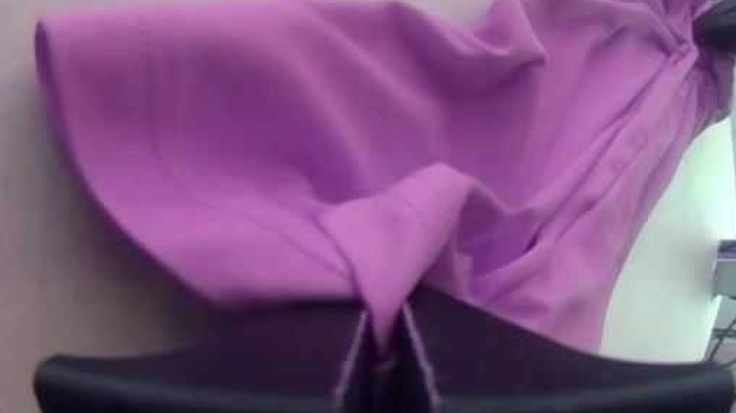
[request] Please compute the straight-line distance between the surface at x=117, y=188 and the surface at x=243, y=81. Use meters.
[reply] 0.033 m
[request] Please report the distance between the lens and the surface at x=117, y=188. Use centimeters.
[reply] 8.4 cm
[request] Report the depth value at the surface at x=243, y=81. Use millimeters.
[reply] 97 mm
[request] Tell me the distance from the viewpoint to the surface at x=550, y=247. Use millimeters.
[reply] 161 mm
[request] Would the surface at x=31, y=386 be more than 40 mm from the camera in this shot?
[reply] yes
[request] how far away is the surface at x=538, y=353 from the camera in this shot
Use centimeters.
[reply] 5.8 cm
